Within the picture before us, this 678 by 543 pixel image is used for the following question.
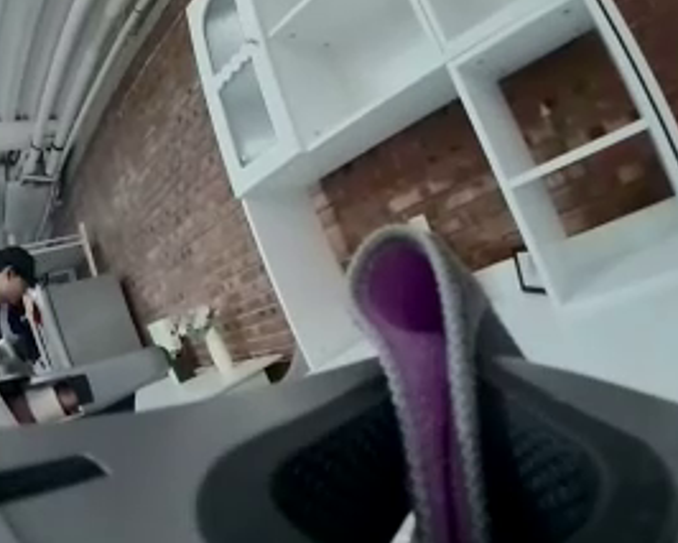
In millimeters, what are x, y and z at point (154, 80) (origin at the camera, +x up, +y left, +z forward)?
(957, 1058, 1938)

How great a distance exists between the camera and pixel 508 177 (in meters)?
0.608

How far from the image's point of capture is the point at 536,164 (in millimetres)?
820

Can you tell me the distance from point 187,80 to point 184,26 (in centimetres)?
27.2

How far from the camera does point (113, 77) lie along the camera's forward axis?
221.1 centimetres

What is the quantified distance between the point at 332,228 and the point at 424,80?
2.351 ft

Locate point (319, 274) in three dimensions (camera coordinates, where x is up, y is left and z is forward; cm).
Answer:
(-0.8, 5.8, 121.1)

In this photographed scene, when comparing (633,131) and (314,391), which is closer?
(314,391)

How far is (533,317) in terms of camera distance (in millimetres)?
691

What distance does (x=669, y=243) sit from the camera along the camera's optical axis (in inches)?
23.09

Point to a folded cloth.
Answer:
[416,376]

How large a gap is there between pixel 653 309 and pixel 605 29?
1.445ft

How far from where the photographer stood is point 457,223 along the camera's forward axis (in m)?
1.016

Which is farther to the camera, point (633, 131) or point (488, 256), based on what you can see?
point (488, 256)

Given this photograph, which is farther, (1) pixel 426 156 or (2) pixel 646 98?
(1) pixel 426 156

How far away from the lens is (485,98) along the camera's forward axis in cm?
65.7

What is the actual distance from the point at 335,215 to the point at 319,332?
38.5cm

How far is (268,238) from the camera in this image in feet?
3.676
